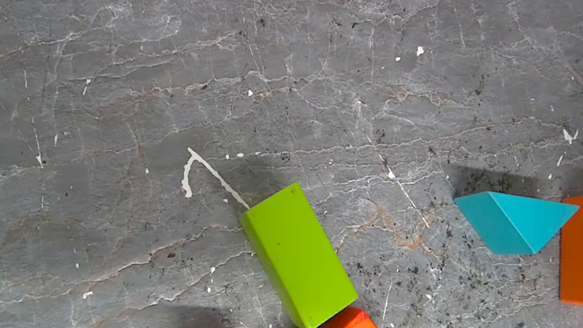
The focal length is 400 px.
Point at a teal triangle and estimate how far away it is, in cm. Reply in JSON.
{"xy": [516, 225], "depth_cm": 20.8}
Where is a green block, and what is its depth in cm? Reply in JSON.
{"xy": [283, 229], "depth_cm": 18.8}
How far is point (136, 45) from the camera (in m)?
0.22
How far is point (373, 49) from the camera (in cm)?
24.2
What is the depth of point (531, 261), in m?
0.24
